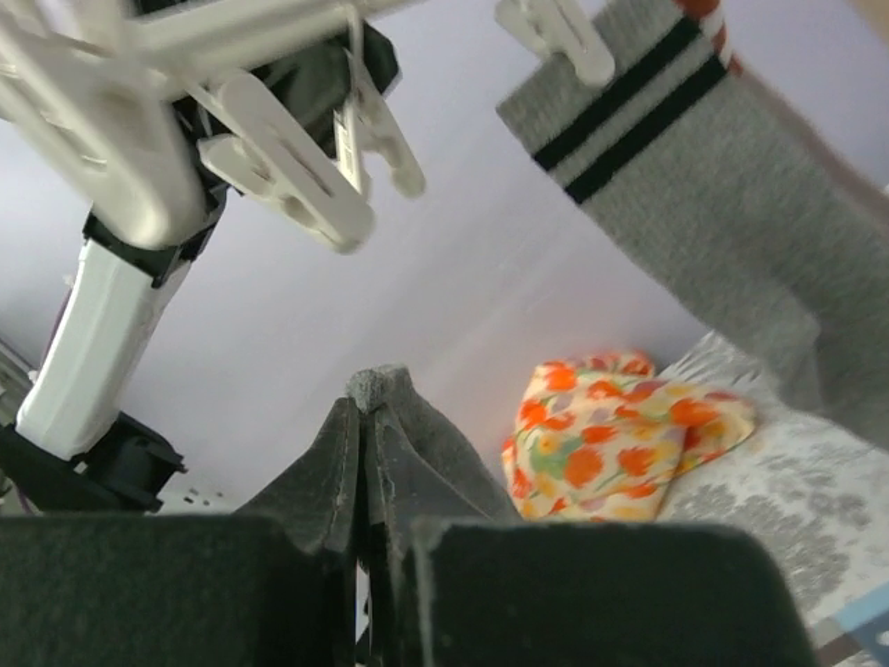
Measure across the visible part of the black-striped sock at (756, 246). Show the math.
Real size ≈ 8.1 cm
Endpoints: (697, 317), (833, 157)
Apparent size = sqrt((833 - 697)^2 + (317 - 157)^2) = 210 px
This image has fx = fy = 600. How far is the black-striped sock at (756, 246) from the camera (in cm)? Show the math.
Depth = focal length * real size / apparent size = 600 * 8.1 / 210 = 23.1 cm
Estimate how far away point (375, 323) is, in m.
0.761
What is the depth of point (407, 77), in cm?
67.1
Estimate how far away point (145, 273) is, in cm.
38.0
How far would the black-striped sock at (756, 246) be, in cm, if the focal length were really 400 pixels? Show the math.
Depth = focal length * real size / apparent size = 400 * 8.1 / 210 = 15.4 cm
